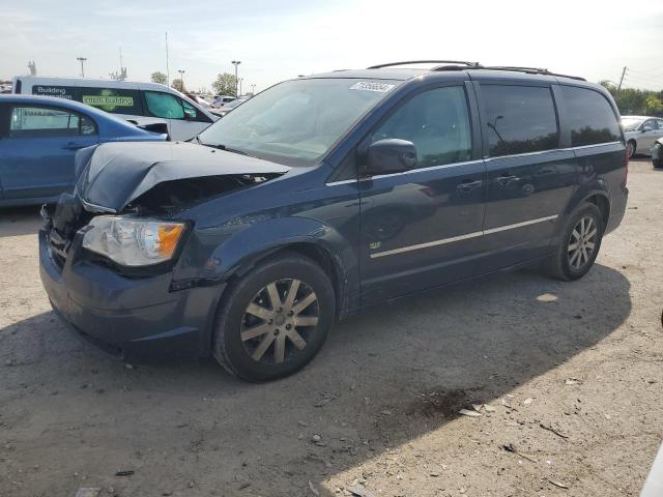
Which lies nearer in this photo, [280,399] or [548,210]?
[280,399]

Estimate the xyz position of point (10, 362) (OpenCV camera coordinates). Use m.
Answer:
(-1.91, 0.68, 3.33)

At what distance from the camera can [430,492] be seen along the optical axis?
2.42 meters

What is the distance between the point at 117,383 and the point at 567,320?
10.8ft

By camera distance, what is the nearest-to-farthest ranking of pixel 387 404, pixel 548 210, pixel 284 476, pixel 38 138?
pixel 284 476, pixel 387 404, pixel 548 210, pixel 38 138

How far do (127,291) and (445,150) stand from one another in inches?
89.8

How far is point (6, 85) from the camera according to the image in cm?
2991

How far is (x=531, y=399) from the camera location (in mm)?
3203

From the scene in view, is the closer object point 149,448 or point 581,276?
point 149,448

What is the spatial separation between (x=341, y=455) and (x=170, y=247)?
4.25 feet

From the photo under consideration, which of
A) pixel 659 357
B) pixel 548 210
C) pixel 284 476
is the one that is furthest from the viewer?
pixel 548 210

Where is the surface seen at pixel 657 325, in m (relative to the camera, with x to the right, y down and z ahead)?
(2.51, 0.60, 4.32)

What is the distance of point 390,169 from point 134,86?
26.9 feet

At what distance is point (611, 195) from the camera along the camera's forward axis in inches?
209

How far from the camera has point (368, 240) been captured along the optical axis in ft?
11.2

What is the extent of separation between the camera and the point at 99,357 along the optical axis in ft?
11.2

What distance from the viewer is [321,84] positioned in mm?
4109

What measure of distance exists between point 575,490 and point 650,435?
72 centimetres

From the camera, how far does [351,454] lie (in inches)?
104

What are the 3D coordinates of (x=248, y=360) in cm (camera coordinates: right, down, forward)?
(-46, 62, 307)

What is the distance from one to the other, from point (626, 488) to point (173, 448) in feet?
6.78

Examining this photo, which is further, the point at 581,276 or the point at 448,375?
the point at 581,276

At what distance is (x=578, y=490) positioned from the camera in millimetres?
2469
